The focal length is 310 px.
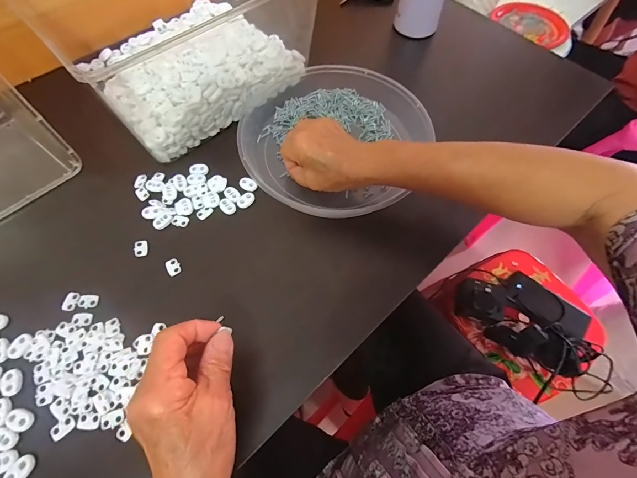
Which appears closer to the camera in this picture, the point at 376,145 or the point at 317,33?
the point at 376,145

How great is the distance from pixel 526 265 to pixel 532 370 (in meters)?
0.22

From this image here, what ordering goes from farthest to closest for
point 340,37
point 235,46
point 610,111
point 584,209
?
point 610,111
point 340,37
point 235,46
point 584,209

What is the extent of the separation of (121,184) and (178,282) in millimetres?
152

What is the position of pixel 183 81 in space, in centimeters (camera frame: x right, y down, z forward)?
(-15.9, -18.5, 37.1)

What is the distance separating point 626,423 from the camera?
175 mm

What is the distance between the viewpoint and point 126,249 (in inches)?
13.51

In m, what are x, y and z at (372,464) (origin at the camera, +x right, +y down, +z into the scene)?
(0.055, 0.230, 0.321)

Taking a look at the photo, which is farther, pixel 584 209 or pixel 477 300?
pixel 477 300

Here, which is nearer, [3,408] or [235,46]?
[3,408]

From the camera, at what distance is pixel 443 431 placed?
12.29 inches

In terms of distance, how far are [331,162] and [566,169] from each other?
19.7 cm

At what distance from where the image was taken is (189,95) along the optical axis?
368 millimetres

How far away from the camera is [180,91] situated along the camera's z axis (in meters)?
0.37

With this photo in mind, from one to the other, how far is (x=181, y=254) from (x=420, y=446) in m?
0.31

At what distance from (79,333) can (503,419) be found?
429mm

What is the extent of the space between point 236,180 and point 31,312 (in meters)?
0.25

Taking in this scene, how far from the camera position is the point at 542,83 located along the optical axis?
556 mm

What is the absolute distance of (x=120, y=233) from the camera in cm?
35.3

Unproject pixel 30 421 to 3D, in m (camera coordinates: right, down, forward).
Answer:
(-0.250, 0.158, 0.273)

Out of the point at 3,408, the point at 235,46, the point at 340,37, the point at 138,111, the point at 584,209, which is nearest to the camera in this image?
the point at 584,209

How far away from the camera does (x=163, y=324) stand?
1.027 ft

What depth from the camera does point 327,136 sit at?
0.32 m
